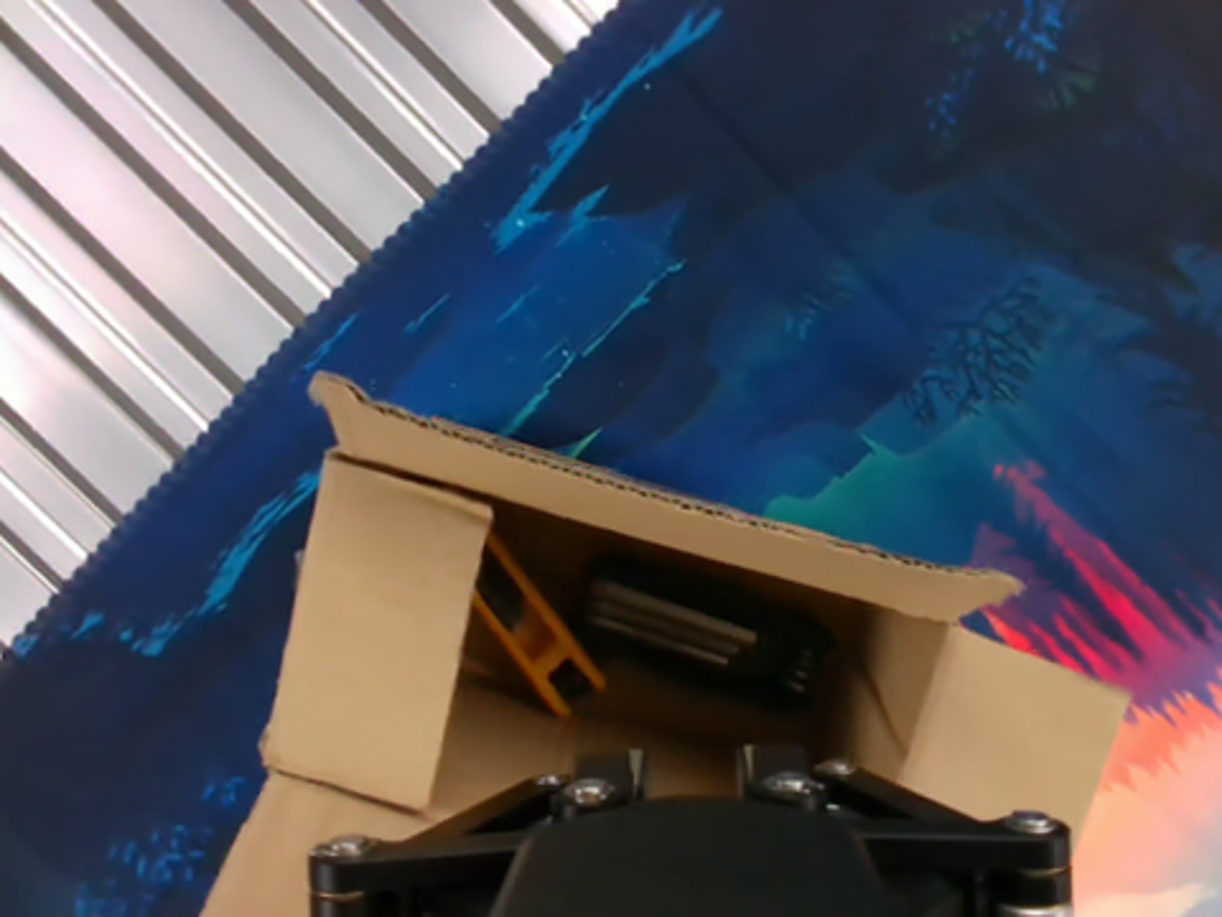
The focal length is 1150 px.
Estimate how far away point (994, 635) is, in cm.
52.3
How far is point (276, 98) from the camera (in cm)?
49.6
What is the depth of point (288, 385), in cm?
50.5
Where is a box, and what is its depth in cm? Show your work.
Location: (408, 734)
Endpoints: (287, 648), (1086, 809)
Size in the image = √((1086 − 287)² + (809 − 648)²) = 815 px
True size ≈ 25.9 cm
Depth = focal length × true size / size in the image = 1150 × 25.9 / 815 = 36.5 cm
